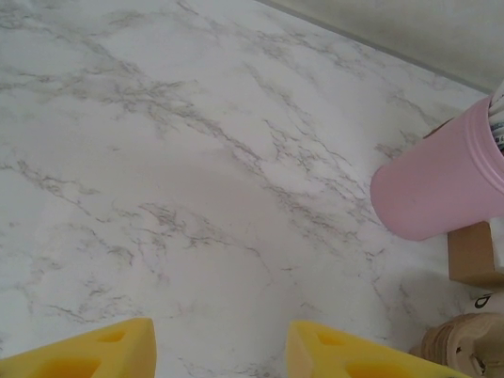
Q: How far does the pink cup sit to either side of the jaws?
A: Approximately 22cm to the right.
Q: Distance from the jaw tips to the pink cup along the approach axis?
A: That'd be 26cm.
